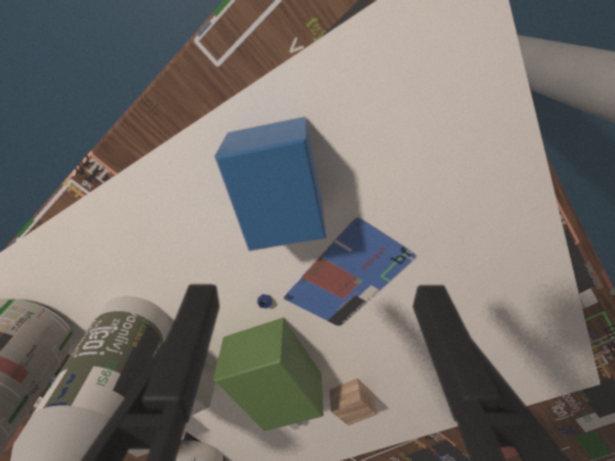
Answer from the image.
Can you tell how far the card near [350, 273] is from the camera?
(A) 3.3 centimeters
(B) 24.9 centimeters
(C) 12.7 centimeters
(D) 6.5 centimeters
(B) 24.9 centimeters
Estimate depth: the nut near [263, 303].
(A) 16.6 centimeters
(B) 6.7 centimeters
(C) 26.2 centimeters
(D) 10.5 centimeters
(C) 26.2 centimeters
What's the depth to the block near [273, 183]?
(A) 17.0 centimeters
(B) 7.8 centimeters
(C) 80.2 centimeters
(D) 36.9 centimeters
(A) 17.0 centimeters
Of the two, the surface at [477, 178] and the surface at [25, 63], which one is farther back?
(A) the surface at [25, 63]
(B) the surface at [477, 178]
(A) the surface at [25, 63]
